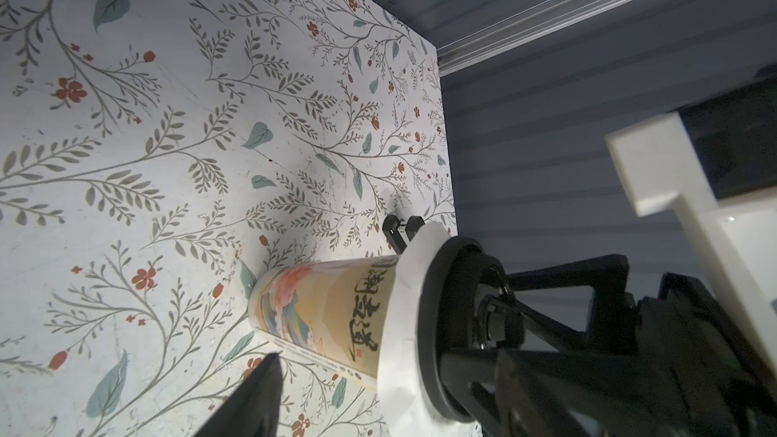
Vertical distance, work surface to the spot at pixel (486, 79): 68 mm
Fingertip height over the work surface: 183 mm
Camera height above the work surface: 247 mm
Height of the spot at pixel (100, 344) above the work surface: 0 mm
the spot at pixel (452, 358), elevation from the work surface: 184 mm
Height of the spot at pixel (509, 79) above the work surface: 109 mm
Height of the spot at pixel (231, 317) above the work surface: 0 mm
